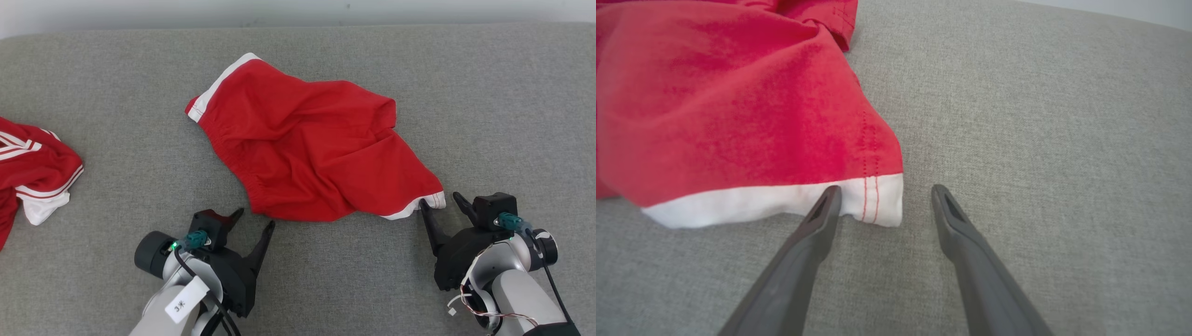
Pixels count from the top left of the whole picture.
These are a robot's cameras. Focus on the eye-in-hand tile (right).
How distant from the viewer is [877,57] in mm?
156

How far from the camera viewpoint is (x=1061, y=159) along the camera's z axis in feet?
0.39

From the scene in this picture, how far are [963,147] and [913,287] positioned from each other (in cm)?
7.2

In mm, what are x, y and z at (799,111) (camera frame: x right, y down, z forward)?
(-44, -26, 108)

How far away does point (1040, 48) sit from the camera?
17.2 cm

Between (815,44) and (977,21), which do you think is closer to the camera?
(815,44)

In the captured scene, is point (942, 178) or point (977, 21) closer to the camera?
point (942, 178)

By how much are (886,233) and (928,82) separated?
3.79 inches

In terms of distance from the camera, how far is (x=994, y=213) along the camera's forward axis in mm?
104

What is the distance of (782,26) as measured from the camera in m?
0.12

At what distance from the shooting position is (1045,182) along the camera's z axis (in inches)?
4.42

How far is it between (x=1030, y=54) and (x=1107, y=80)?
57 mm

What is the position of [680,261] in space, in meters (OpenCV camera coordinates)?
(-0.090, 0.040, 0.092)

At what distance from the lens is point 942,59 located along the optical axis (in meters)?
0.16

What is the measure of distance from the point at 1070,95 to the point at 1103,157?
0.05m

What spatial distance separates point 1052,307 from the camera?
0.291 ft

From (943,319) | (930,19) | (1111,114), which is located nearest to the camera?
(943,319)
